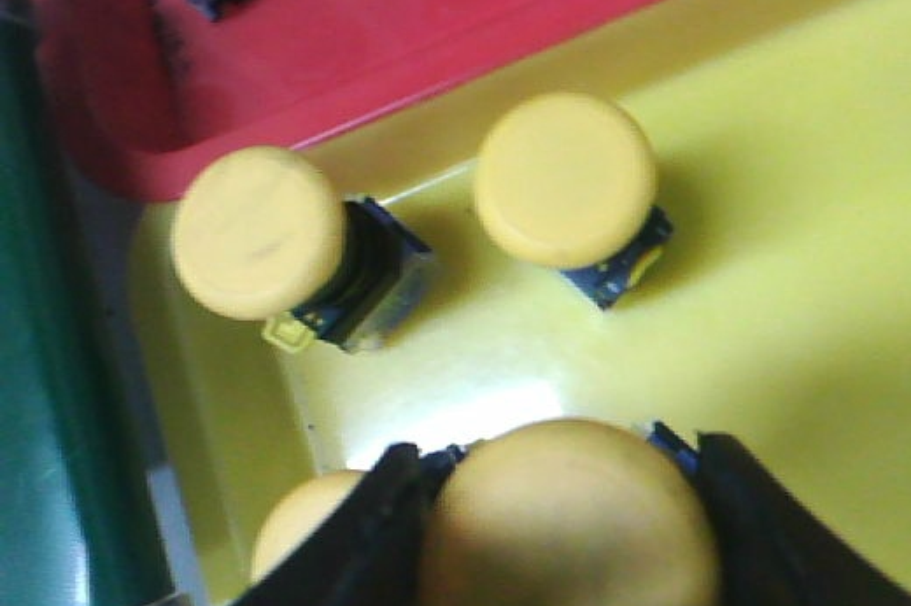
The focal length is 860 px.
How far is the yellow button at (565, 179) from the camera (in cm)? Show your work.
True size ≈ 3.7 cm
Opposite edges: (478, 158), (652, 201)
Size in the image = sqrt((652 - 478)^2 + (201 - 158)^2) = 179 px
Distance = focal length * true size / size in the image = 860 * 3.7 / 179 = 17.8 cm
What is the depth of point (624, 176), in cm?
17.5
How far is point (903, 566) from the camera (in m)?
0.228
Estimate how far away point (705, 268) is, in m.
0.249
